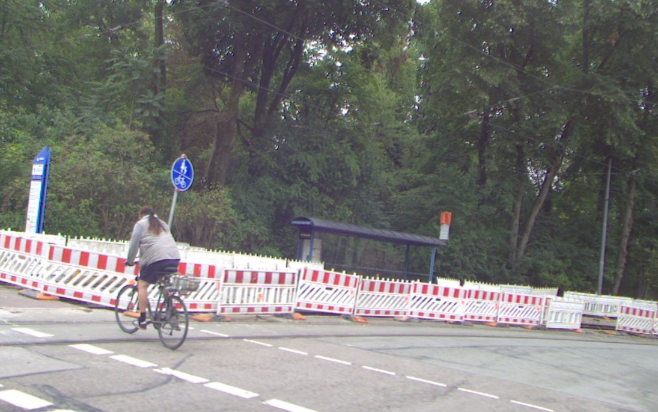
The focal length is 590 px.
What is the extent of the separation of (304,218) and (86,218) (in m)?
8.30

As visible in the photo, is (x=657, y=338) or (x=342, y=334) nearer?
(x=342, y=334)

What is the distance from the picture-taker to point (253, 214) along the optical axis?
21.2 meters

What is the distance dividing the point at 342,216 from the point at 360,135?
12335 mm

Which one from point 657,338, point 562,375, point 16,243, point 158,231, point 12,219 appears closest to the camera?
point 158,231

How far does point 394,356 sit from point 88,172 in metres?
11.1

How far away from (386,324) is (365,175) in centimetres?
1150

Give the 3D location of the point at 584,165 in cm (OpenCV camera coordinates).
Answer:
(1429, -210, 3453)

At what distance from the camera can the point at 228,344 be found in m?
8.60

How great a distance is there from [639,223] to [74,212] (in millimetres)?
32289

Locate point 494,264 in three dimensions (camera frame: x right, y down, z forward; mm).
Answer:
(8436, 2941, 30831)

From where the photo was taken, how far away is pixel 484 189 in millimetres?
33168

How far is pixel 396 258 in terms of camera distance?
28.5m

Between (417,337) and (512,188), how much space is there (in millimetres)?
19779

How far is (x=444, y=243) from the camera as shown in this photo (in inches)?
995

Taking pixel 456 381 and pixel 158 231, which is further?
pixel 456 381

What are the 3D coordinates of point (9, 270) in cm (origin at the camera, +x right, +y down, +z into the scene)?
(-652, 125, 1164)

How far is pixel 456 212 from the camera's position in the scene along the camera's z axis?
95.1ft

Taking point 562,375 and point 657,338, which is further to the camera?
point 657,338

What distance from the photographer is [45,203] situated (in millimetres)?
14208

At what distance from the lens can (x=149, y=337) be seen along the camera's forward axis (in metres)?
8.33

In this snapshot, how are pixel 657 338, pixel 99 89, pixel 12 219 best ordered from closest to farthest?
pixel 12 219
pixel 99 89
pixel 657 338

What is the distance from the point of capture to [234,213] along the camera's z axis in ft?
67.4
